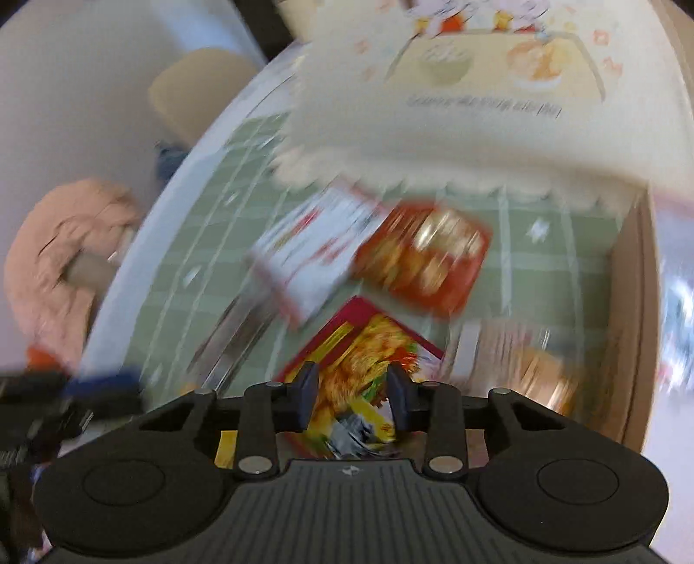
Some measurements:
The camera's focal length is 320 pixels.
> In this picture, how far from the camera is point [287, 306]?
22.3 centimeters.
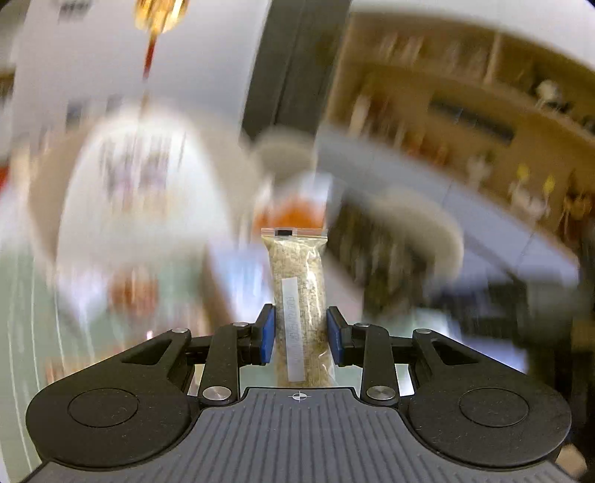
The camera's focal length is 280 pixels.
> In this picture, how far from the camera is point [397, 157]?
120.6 centimeters.
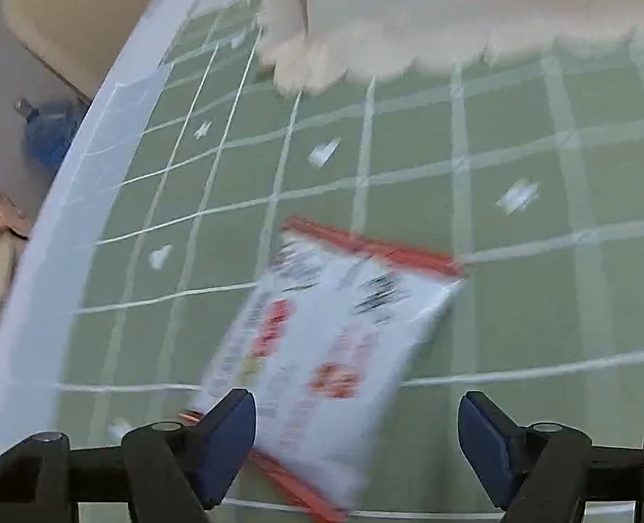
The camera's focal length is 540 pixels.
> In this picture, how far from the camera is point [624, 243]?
17.5 centimeters.
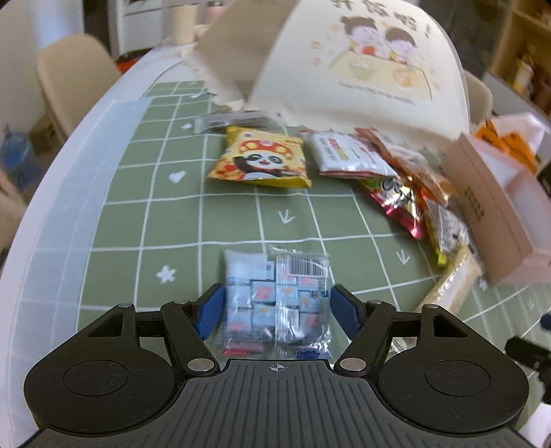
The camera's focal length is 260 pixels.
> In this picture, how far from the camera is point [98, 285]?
15.1 centimeters.
